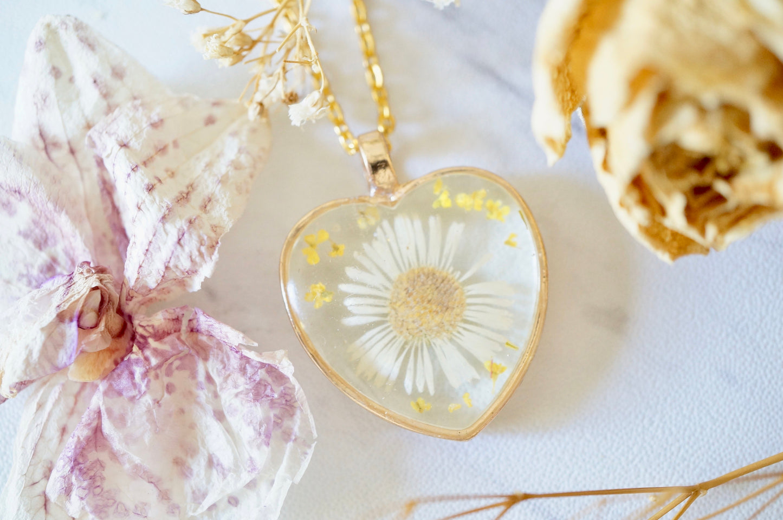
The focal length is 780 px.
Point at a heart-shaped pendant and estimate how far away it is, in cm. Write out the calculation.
Position in the image: (419, 294)
Opposite edges: (360, 137), (487, 421)
Size in pixels = √((487 − 360)² + (421 − 137)²) = 311 px
True size ≈ 3.2 cm
Depth = focal length × true size ÷ size in pixels = 780 × 3.2 ÷ 311 = 8.0 cm
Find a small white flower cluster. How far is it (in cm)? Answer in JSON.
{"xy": [225, 43], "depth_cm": 7.2}
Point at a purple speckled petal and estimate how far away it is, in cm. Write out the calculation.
Position in the image: (69, 112)
Opposite edges: (64, 18), (121, 279)
Size in pixels = √((121 − 64)² + (279 − 18)²) = 267 px
True size ≈ 2.6 cm
Depth = focal length × true size ÷ size in pixels = 780 × 2.6 ÷ 267 = 7.6 cm
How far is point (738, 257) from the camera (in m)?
0.085
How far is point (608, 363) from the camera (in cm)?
8.5
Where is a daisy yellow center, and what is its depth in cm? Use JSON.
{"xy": [426, 304], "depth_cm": 8.1}
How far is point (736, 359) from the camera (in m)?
0.085
